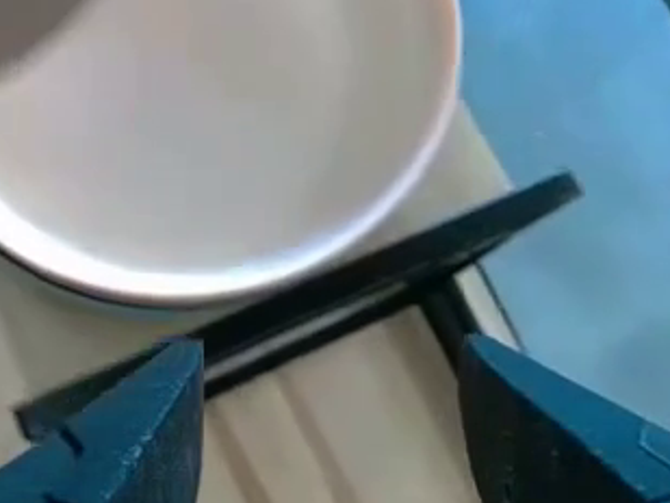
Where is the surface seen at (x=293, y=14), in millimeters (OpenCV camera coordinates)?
(-15, -86, 253)

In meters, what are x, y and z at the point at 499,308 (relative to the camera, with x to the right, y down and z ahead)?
(0.097, 0.034, 0.431)

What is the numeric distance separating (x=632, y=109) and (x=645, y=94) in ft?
0.184

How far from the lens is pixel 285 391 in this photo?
39.1 centimetres

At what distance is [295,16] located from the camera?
0.831 ft

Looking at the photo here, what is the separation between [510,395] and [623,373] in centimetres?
144.8

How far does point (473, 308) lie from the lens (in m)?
0.414

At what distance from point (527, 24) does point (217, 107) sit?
150.6cm

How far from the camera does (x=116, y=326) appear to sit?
378mm

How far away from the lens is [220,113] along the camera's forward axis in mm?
241

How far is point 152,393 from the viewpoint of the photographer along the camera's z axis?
0.271 ft

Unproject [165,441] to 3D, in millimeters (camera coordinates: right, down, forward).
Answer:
(-19, 21, 77)

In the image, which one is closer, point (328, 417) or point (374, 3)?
point (374, 3)

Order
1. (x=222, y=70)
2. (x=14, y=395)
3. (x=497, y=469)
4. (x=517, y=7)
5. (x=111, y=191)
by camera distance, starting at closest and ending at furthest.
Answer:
1. (x=497, y=469)
2. (x=111, y=191)
3. (x=222, y=70)
4. (x=14, y=395)
5. (x=517, y=7)

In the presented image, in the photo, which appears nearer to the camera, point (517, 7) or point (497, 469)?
point (497, 469)

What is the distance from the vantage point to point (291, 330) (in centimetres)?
22.6

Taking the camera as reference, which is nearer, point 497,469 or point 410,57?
point 497,469

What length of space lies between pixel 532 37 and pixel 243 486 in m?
1.441

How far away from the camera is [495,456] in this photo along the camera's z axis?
0.094m

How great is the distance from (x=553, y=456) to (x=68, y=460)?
51mm

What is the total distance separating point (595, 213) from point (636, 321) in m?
0.232

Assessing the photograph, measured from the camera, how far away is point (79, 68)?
232 mm

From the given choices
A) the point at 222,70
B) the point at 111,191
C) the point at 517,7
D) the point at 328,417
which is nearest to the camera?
the point at 111,191
